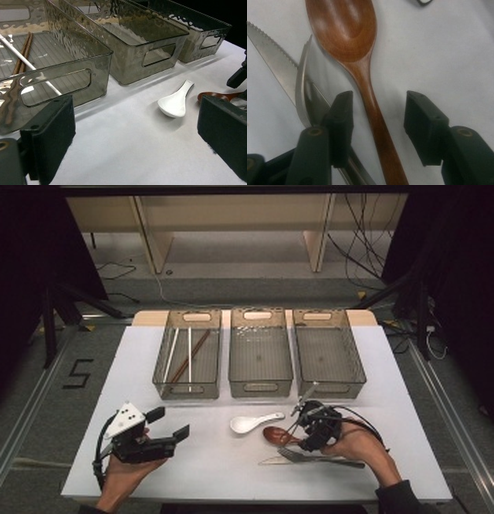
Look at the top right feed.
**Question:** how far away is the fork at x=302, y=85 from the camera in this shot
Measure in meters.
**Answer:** Approximately 0.114 meters.

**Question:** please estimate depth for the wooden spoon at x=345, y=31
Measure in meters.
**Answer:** Approximately 0.107 meters.

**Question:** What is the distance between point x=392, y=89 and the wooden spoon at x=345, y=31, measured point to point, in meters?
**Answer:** Approximately 0.051 meters.

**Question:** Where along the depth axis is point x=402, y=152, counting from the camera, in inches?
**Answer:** Approximately 4.8 inches.

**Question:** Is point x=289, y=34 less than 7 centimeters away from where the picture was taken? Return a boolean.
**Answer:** False

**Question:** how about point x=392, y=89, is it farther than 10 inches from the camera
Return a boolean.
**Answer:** False

